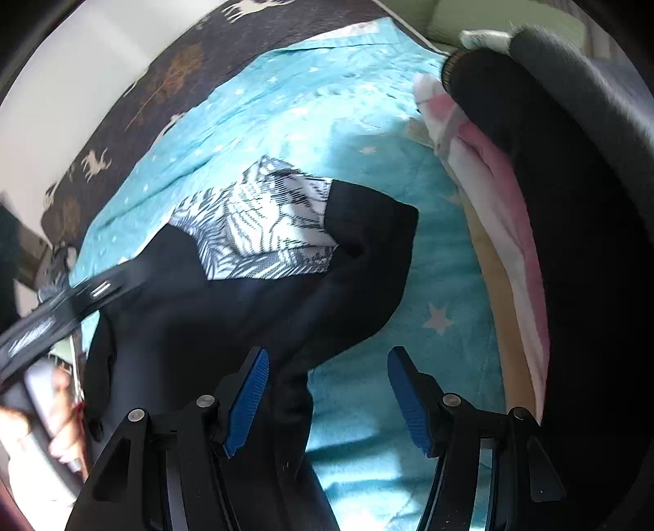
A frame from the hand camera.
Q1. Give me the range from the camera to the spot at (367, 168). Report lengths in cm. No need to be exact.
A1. 17 cm.

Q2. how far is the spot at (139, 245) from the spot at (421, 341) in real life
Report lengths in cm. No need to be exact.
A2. 39 cm.

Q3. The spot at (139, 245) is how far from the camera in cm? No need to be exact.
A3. 31 cm.

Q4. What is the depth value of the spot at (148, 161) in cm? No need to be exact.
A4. 56 cm.

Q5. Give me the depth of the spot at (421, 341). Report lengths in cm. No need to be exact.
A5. 11 cm.

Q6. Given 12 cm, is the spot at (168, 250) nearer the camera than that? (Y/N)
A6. N.

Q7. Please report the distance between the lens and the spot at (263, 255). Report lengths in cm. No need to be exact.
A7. 16 cm.

